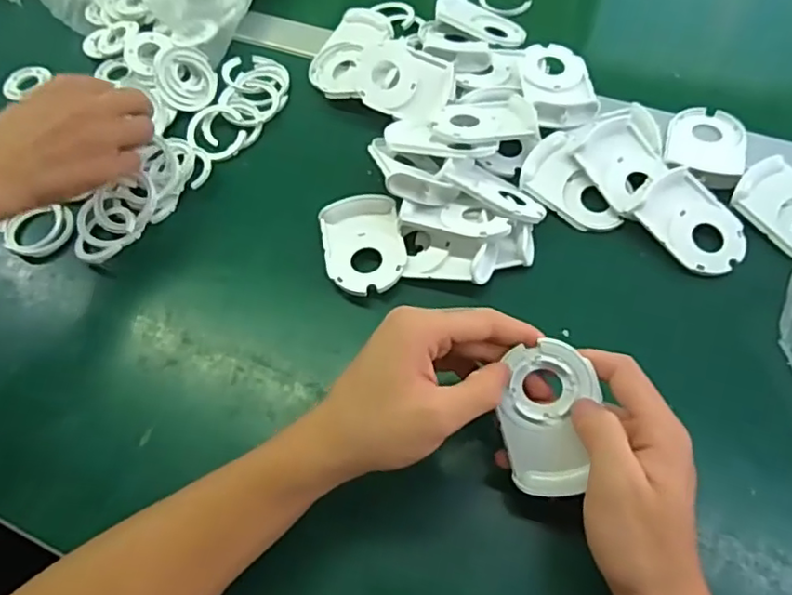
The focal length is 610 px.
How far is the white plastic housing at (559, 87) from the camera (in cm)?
51.0
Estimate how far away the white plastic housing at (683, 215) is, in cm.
43.6
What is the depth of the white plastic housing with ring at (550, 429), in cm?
34.1
